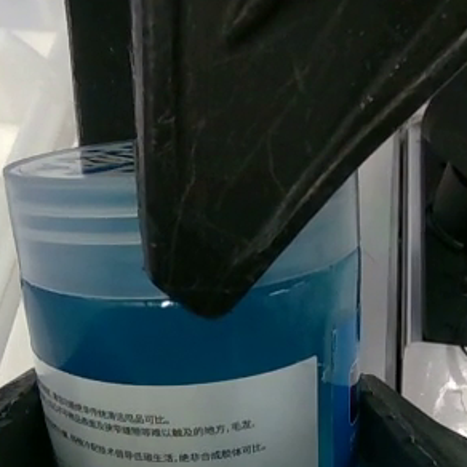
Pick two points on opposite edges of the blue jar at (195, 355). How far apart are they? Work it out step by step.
Real size ~ 6.2 cm
Opposite edges: (35, 359), (356, 351)
Apparent size = sqrt((356 - 35)**2 + (359 - 351)**2) = 321 px
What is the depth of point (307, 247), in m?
0.11
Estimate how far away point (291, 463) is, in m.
0.09
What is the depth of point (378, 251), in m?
0.46
